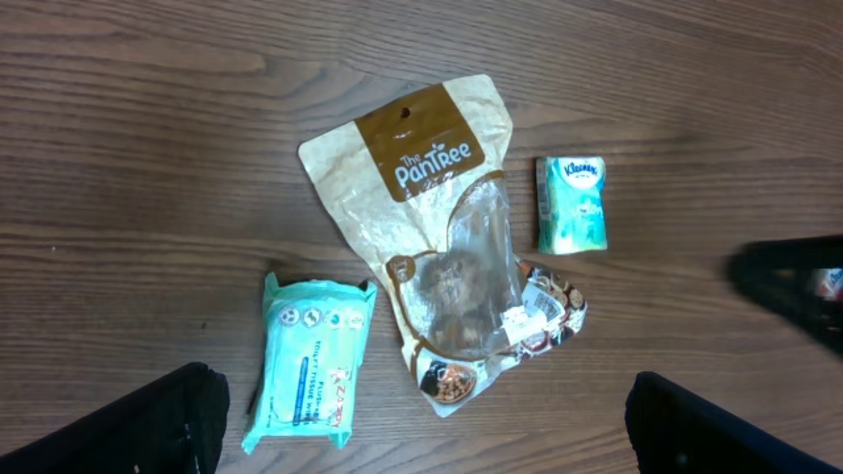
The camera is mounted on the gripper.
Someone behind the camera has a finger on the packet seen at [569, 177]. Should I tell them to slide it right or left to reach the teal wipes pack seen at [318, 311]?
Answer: Left.
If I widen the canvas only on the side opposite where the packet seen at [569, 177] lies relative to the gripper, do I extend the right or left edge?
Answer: Left.
